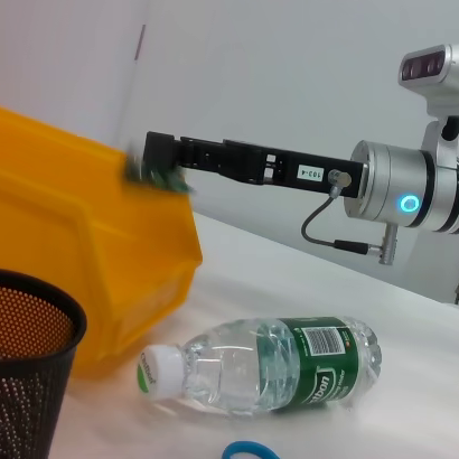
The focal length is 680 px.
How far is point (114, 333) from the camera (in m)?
0.420
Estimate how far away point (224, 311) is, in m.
0.601
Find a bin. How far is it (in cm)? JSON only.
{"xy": [58, 235], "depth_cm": 40.9}
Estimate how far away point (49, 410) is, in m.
0.290
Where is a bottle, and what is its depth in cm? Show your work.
Pixel: (270, 364)
Edges: (255, 318), (263, 414)
Size in pixels = sqrt((263 - 255)**2 + (414 - 318)**2) = 96 px
Real size ~ 6.2 cm
Distance = focal length * real size / size in pixels = 680 * 6.2 / 96 = 43.9 cm
